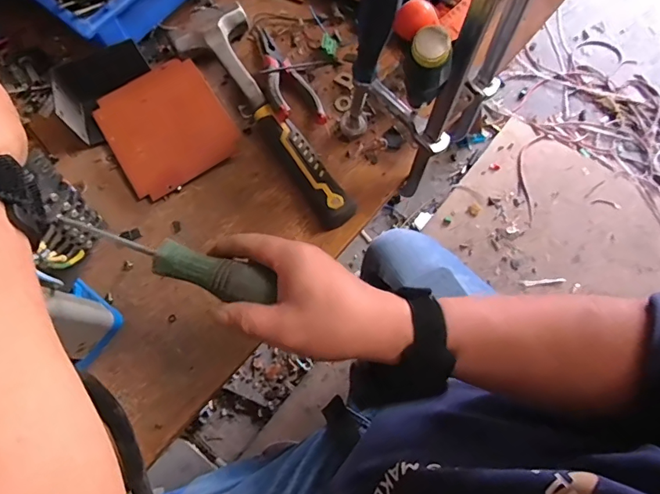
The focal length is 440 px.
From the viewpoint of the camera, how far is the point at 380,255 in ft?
2.21

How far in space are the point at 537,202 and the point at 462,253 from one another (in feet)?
0.77

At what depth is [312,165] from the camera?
1.479 feet

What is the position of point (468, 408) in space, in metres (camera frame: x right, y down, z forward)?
(0.107, 0.125, 0.343)

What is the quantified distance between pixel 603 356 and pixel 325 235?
261 mm

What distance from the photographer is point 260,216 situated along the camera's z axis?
0.46 meters

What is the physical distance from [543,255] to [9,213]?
1.13m

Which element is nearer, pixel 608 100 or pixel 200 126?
pixel 200 126

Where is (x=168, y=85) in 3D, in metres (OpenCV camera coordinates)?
(-0.179, -0.178, 0.486)

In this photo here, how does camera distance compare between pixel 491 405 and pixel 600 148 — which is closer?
pixel 491 405

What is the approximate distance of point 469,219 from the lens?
3.756 feet

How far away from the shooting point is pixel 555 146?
3.995 ft

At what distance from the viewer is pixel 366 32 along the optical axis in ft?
1.20

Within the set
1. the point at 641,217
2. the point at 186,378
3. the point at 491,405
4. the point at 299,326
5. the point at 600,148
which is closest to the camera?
the point at 299,326

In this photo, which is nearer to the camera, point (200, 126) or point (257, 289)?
point (257, 289)

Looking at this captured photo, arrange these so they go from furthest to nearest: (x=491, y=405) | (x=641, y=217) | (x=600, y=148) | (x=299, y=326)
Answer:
(x=600, y=148)
(x=641, y=217)
(x=491, y=405)
(x=299, y=326)

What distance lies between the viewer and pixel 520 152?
3.932ft

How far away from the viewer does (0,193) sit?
17.2 cm

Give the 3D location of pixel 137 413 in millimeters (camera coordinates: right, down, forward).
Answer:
(-175, 151, 396)

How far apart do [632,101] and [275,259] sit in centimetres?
135.1

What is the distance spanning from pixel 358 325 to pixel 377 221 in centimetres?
92.1

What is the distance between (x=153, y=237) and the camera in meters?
0.45

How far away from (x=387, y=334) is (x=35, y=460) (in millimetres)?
193
